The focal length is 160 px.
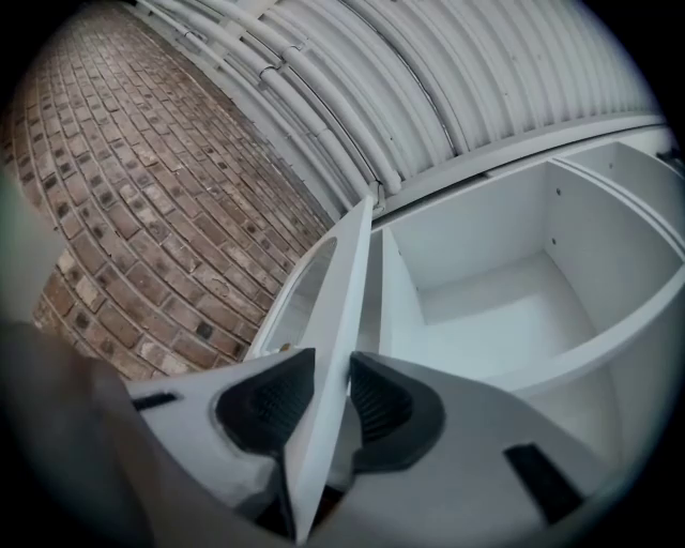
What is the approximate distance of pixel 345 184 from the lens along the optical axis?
0.88 meters

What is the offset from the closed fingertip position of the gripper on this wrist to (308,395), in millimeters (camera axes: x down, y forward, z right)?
(31, -11, -13)

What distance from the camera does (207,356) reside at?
31.1 centimetres

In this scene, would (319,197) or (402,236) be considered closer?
(402,236)

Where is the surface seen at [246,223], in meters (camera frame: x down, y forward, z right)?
(-0.179, 0.518, -0.325)

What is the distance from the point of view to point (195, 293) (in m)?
0.34

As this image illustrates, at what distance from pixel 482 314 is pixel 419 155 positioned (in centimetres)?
115.8

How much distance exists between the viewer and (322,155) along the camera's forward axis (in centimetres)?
78.2

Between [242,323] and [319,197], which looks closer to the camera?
[242,323]

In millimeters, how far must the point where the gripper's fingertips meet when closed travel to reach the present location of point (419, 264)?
351

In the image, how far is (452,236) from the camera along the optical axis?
1.022 ft

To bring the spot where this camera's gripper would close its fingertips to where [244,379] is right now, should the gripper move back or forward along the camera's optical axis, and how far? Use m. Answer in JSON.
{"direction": "back", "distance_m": 0.046}

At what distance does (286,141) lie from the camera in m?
0.79

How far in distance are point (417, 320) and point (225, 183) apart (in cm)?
73.4

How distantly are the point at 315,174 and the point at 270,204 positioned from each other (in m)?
0.47

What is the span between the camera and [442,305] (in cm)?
37.3

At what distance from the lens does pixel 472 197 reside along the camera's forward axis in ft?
0.81

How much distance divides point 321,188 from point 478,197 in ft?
3.24

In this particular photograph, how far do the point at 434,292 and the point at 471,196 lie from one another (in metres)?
0.26

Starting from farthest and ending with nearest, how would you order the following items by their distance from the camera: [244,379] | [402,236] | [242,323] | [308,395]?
[242,323] → [402,236] → [308,395] → [244,379]

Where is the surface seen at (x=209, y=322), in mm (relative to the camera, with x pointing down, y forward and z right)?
(127, 344, -333)

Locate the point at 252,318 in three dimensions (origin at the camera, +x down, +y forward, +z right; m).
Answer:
(0.135, 0.446, -0.259)

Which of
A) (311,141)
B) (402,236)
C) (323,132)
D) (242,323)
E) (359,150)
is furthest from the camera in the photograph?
(359,150)

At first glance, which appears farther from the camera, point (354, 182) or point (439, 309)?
point (354, 182)

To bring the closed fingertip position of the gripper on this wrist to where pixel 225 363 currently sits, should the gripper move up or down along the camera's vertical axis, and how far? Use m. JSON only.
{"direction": "down", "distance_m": 0.182}

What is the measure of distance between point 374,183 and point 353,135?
479mm

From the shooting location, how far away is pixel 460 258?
339mm
